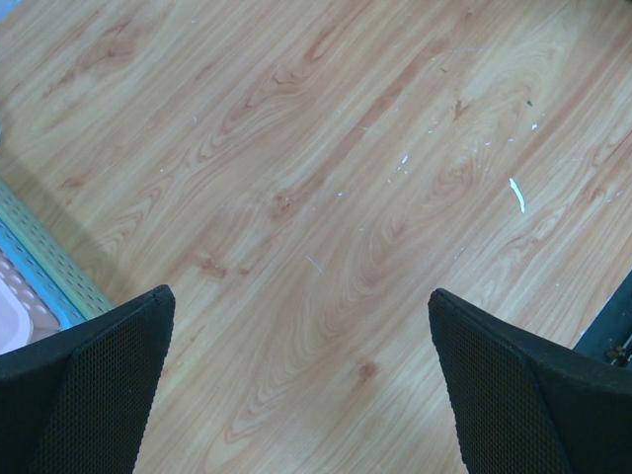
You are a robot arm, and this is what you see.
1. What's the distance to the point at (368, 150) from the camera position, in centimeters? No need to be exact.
42 cm.
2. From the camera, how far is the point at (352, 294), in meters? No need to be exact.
0.38 m.
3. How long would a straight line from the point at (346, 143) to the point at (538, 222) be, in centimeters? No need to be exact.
19 cm.
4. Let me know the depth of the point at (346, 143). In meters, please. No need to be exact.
0.42 m.
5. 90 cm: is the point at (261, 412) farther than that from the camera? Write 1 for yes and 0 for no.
0
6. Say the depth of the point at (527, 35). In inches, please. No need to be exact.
17 in.
